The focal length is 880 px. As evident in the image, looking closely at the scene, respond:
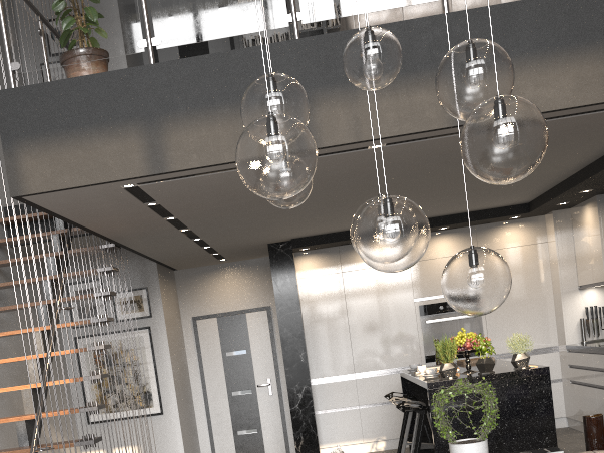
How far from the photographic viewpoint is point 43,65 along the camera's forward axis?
532cm

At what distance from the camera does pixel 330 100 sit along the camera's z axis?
518 cm

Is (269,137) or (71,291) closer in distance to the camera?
(269,137)

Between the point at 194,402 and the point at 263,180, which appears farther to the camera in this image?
the point at 194,402

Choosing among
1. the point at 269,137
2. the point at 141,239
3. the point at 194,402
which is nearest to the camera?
the point at 269,137

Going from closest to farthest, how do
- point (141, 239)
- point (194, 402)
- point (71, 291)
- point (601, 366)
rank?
point (141, 239)
point (601, 366)
point (71, 291)
point (194, 402)

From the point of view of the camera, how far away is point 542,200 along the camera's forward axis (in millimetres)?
8845

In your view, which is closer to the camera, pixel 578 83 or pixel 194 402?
pixel 578 83

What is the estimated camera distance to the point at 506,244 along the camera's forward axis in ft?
32.2

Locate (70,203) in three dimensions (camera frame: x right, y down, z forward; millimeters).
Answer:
(-1458, -143, 5629)

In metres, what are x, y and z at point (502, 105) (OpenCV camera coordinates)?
(0.53, -0.31, 2.53)

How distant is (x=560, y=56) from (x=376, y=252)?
2838 mm

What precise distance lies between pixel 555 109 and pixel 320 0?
56.5 inches

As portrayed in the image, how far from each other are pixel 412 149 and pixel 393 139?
0.41m

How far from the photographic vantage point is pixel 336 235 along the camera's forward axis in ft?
30.8

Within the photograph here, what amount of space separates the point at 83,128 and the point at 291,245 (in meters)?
4.42

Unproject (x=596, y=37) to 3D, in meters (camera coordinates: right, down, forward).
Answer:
(1.58, -0.97, 5.19)

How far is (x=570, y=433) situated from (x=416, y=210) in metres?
7.08

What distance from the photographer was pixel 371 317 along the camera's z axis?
9.74m

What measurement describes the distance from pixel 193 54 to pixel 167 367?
153 inches

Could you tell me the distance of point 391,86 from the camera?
17.0ft

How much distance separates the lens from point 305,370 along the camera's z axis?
30.7ft

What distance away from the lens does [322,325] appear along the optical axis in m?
9.74
